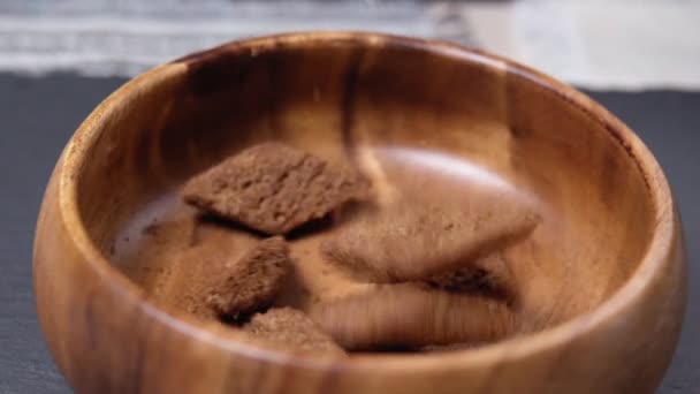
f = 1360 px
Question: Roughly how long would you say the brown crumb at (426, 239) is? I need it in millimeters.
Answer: It's about 52 mm long.

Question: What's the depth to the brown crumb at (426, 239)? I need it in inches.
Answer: 12.5 in, roughly.

